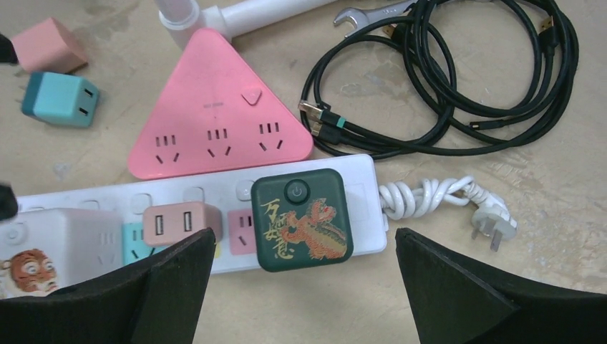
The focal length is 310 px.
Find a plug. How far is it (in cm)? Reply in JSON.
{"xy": [61, 96], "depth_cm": 26.2}
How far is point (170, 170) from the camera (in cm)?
24.8
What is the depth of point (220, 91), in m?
0.248
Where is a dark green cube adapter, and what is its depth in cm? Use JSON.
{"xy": [300, 206], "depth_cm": 18.3}
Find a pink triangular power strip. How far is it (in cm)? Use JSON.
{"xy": [222, 127], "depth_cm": 24.8}
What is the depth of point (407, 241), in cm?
12.7
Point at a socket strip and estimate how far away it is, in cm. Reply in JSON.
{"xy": [222, 188], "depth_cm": 24.4}
